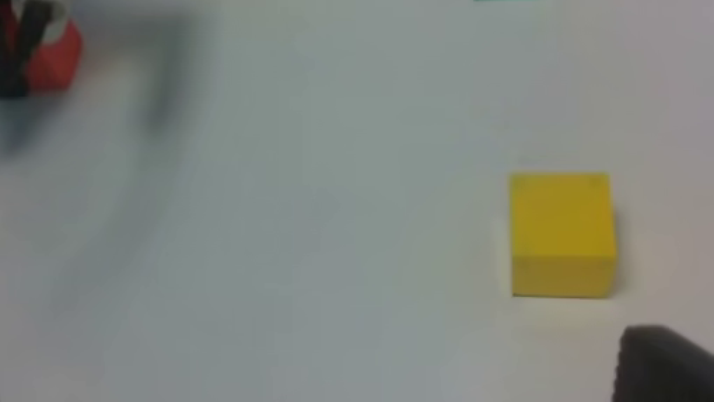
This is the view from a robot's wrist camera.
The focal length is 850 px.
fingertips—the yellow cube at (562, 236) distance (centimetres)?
around 24.2 centimetres
